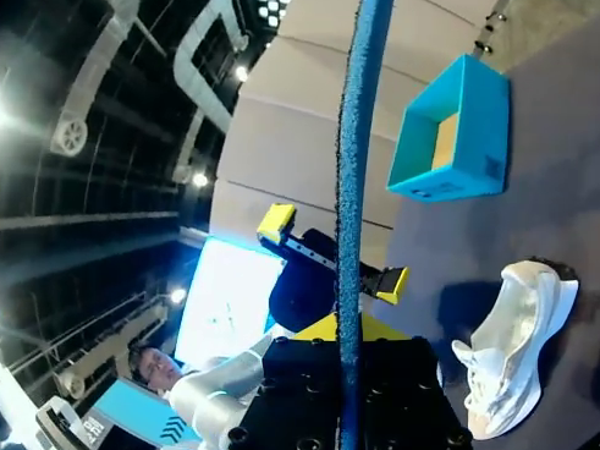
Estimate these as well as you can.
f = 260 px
**which one closer to camera, point (220, 283) or point (467, 133)?**
I'd say point (467, 133).

**I'm trying to figure out if point (152, 153) or point (225, 73) is closer to the camera. Which?**
The nearer one is point (152, 153).

**Which is the far one, point (138, 136) or point (258, 126)?**
Looks like point (138, 136).

**What is the depth value of point (480, 270) (meters)?**
Around 0.4 m.

**Estimate, in the real 3D scene, the distance from point (225, 73) to point (467, 133). (in meters)**
The distance is about 6.7 m.

